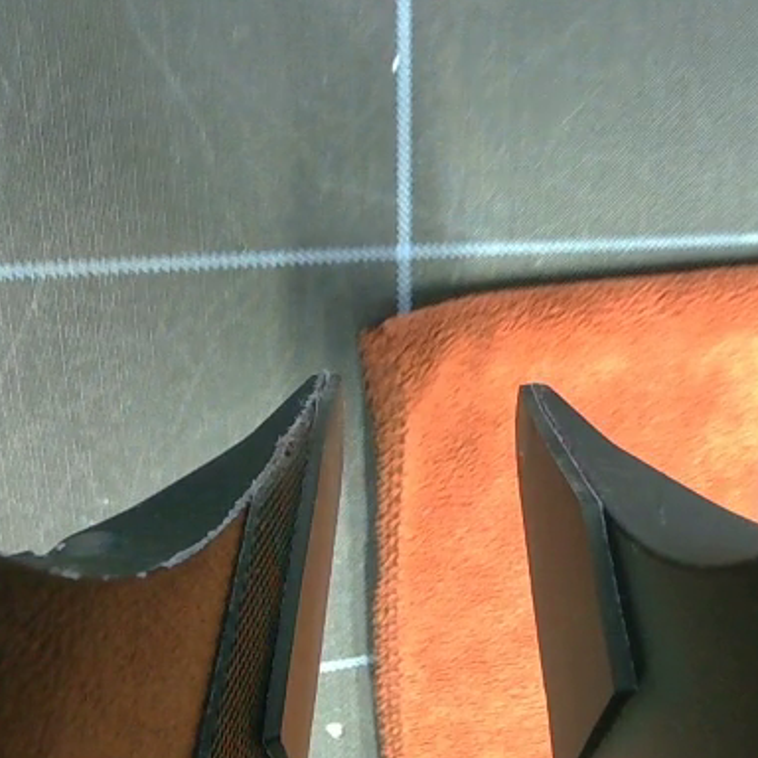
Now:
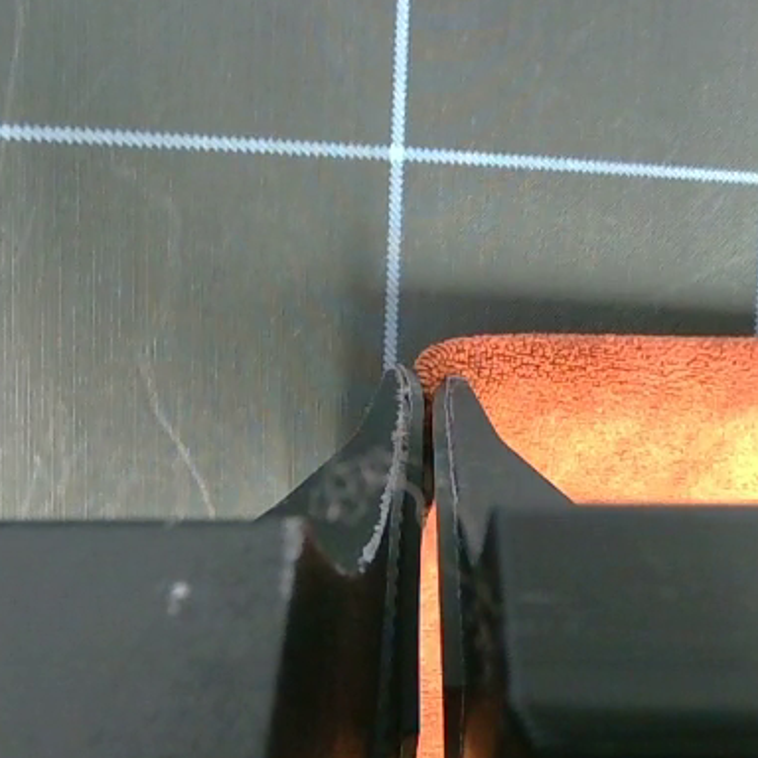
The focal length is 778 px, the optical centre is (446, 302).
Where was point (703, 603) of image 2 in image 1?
on the gripper
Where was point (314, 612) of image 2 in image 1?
on the gripper
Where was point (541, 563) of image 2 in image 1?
on the gripper
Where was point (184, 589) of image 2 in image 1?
on the gripper
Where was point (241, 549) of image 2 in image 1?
on the gripper
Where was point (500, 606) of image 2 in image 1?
on the gripper
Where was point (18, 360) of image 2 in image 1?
out of view
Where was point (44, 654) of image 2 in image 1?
on the gripper
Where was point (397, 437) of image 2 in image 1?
on the gripper
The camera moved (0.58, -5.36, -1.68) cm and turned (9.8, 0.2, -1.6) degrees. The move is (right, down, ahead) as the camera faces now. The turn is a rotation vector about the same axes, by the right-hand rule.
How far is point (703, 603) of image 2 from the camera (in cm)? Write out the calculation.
In image 1: it moves with the camera, so can't triangulate
Estimated depth ≈ 3.2 cm
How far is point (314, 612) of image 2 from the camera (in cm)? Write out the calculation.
In image 1: it moves with the camera, so can't triangulate
Estimated depth ≈ 4.4 cm
